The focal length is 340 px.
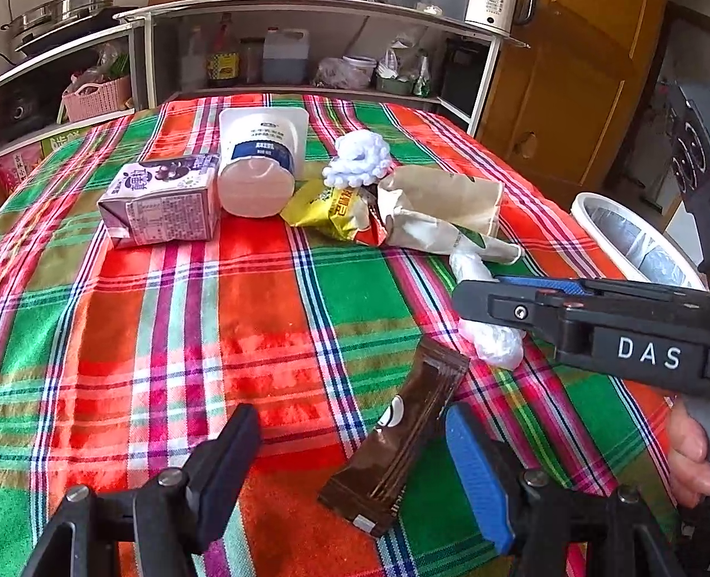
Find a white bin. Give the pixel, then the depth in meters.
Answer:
[636,248], 0.396 meters

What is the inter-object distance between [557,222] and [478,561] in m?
0.29

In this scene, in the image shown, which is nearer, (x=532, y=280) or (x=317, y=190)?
(x=532, y=280)

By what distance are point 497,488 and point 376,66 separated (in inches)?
53.16

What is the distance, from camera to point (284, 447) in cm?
11.3

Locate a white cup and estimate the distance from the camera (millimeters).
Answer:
(259,164), 178 millimeters

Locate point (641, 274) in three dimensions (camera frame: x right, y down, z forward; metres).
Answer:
(0.281, -0.021, 0.250)

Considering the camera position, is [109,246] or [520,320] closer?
[520,320]

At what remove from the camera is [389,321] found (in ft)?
0.54

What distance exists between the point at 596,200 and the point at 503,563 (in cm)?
47.4

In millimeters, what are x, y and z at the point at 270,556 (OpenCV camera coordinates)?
(-27, 84, 83)

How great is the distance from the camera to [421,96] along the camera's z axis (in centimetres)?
116.1

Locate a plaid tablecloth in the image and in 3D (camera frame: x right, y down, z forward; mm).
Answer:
(78, 326), at (-140, 15, 132)

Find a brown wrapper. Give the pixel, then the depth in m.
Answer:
(396, 437), 0.108 m

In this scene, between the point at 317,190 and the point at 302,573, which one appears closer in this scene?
the point at 302,573

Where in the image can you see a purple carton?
(162, 206)

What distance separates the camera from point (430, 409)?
0.393 ft

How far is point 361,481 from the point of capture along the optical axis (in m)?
0.10

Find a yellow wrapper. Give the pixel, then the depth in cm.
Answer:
(329, 208), 18.8 cm

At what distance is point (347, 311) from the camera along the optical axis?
0.17 meters

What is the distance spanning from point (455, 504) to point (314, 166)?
0.27m

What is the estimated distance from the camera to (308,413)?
12.5 centimetres

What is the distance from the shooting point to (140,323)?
0.466ft
